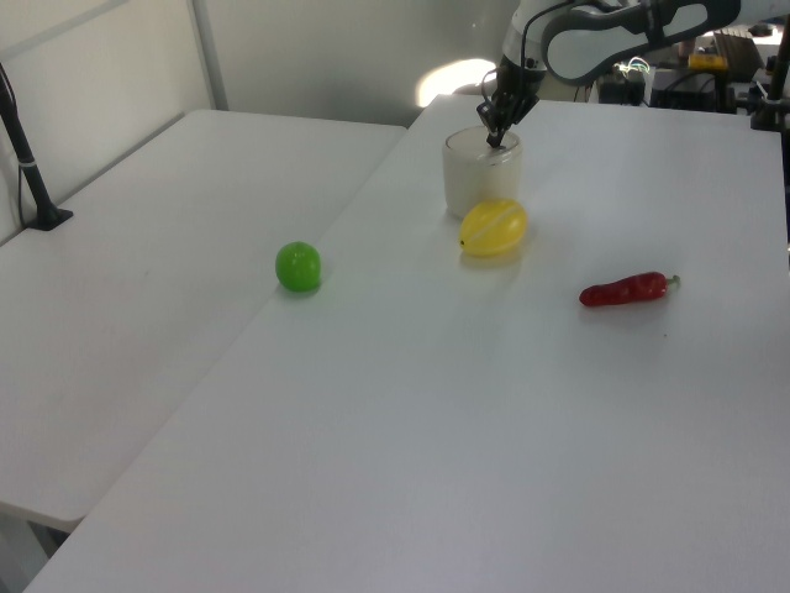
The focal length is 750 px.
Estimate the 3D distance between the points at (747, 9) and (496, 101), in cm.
41.2
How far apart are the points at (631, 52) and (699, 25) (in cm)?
8.7
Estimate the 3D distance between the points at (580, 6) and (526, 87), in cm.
18.0
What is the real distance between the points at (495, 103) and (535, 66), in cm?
9.7
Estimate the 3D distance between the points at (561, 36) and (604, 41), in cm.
5.8
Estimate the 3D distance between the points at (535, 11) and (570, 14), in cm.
8.9
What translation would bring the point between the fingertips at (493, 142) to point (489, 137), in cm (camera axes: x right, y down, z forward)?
-0.9, -0.5, -1.7
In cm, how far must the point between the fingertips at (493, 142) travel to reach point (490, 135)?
2.5
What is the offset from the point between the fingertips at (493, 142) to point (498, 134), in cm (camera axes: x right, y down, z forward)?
0.5, -0.9, -2.9
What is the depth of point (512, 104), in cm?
123.8
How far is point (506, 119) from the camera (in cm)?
126.7
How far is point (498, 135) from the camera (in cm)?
130.8
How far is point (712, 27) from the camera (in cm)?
93.1
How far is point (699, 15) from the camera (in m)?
0.927
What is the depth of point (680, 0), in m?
0.928
